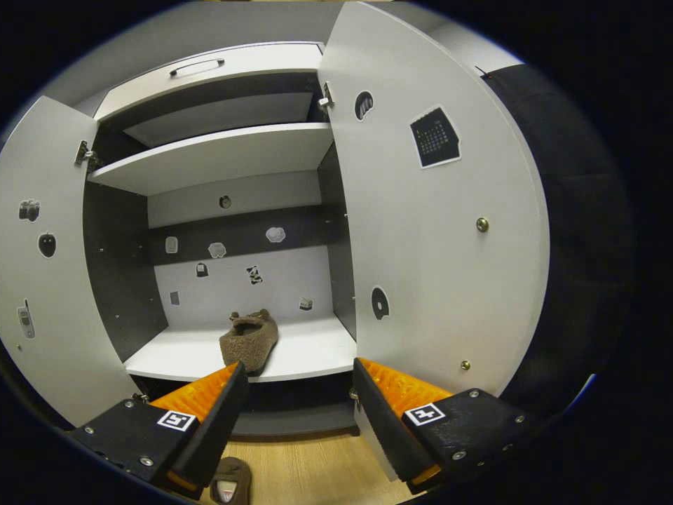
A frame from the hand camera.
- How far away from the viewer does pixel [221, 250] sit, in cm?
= 57.5
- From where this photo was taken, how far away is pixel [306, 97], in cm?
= 47.3
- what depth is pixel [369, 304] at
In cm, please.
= 29.8
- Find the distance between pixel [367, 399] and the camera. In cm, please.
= 11.1
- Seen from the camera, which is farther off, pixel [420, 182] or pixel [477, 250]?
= pixel [420, 182]
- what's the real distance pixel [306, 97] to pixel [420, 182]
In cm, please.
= 53.6
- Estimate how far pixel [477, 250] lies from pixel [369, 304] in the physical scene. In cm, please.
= 20.2
